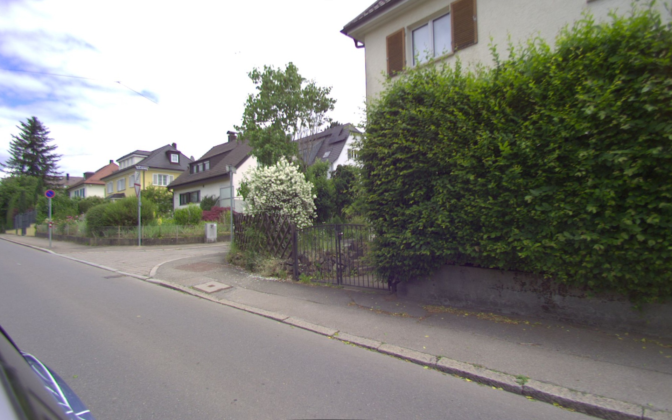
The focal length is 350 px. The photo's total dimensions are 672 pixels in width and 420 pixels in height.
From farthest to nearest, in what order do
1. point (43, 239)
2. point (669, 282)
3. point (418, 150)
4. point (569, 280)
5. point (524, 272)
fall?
1. point (43, 239)
2. point (418, 150)
3. point (524, 272)
4. point (569, 280)
5. point (669, 282)

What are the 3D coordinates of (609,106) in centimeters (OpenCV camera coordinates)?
(289, -103, 363)

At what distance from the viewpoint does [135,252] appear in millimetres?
17205

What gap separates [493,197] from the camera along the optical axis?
4.53 m

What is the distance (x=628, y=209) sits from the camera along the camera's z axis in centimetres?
363

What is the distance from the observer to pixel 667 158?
347 cm

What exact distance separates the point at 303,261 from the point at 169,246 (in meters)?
13.2

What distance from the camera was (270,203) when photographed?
27.8 ft

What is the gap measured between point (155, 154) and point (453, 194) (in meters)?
48.2

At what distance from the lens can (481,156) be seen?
456 centimetres

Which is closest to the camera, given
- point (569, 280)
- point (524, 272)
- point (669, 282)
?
point (669, 282)

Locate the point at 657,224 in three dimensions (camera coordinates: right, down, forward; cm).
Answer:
(335, 16, 359)

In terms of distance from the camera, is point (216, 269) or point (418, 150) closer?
point (418, 150)

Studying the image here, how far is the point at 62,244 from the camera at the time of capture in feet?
75.1

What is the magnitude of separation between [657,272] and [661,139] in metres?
1.31

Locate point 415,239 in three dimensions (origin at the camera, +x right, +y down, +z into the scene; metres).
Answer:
(1.28, 0.45, 5.29)

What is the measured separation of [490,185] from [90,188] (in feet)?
213

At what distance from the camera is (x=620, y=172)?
3.69m

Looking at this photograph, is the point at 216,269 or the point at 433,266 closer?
the point at 433,266

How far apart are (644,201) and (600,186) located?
39 centimetres

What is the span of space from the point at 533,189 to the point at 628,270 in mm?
1218

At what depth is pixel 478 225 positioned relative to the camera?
467 centimetres

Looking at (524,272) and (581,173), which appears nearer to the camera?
(581,173)
